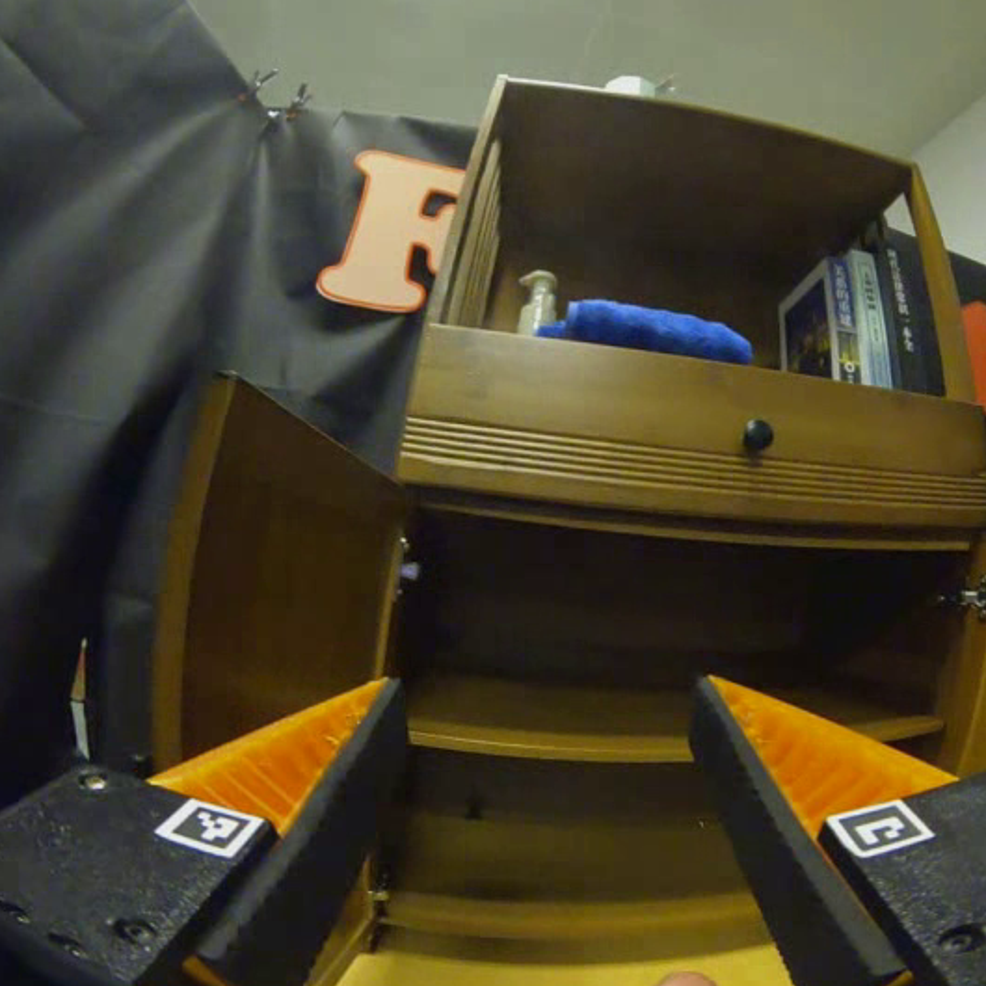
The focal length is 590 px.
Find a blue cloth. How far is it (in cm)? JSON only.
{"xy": [607, 322], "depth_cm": 51.7}
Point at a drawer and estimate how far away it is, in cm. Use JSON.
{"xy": [549, 421], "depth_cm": 45.6}
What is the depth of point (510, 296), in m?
0.847
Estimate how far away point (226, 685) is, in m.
0.176
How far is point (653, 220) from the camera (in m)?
0.832
